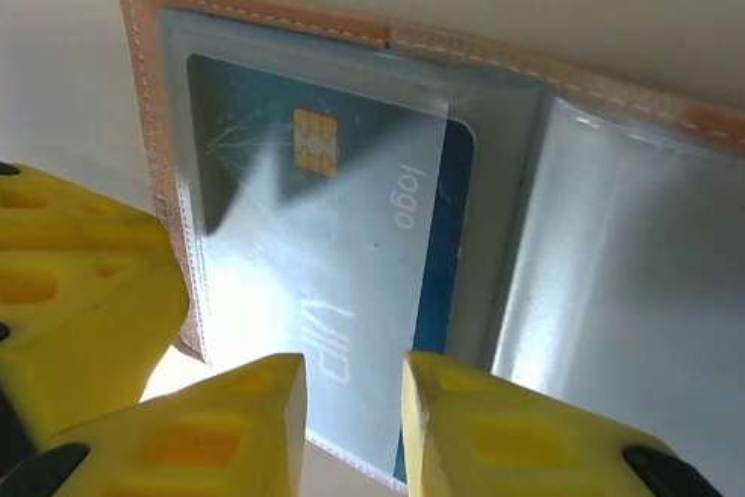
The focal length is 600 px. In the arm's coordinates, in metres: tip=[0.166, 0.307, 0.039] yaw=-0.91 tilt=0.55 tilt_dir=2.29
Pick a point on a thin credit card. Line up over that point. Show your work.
Thin credit card: at (335, 199)
Spot straight below the gripper: (394, 332)
Error right in the image ~ -0.012 m
Error up in the image ~ 0.024 m
Image right, in the arm's axes = (cos(yaw), sin(yaw)) = (cos(-0.91), sin(-0.91)) = (0.614, -0.790)
Image up, in the arm's axes = (-sin(yaw), cos(yaw)) = (0.790, 0.614)
Move = error right * image right + error up * image up = -0.012 * (0.614, -0.790) + 0.024 * (0.790, 0.614) = (0.012, 0.024) m
New position = tip + move = (0.166, 0.307) + (0.012, 0.024) = (0.178, 0.331) m
Length of the move = sqrt(0.012**2 + 0.024**2) = 0.027 m
Lined up before the move (within 0.02 m)? 0.027 >= 0.02, so no
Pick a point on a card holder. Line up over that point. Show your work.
Card holder: at (627, 259)
Spot straight below the gripper: (394, 332)
Error right in the image ~ 0.032 m
Error up in the image ~ 0.027 m
Image right, in the arm's axes = (cos(yaw), sin(yaw)) = (cos(-0.91), sin(-0.91)) = (0.614, -0.790)
Image up, in the arm's axes = (-sin(yaw), cos(yaw)) = (0.790, 0.614)
Move = error right * image right + error up * image up = 0.032 * (0.614, -0.790) + 0.027 * (0.790, 0.614) = (0.041, -0.009) m
New position = tip + move = (0.166, 0.307) + (0.041, -0.009) = (0.207, 0.298) m
Length of the move = sqrt(0.041**2 + (-0.009)**2) = 0.042 m
Lined up before the move (within 0.02 m)? 0.042 >= 0.02, so no
